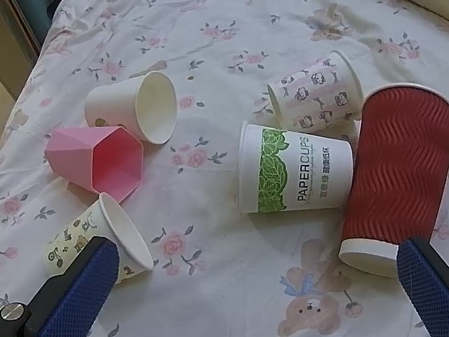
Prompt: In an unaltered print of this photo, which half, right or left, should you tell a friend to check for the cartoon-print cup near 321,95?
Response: Right

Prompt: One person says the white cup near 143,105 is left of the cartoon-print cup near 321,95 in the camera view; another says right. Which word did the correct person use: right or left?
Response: Left

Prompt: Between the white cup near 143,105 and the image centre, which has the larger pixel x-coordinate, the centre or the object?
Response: The centre

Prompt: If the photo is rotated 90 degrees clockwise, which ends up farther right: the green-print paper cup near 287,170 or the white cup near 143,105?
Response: The white cup

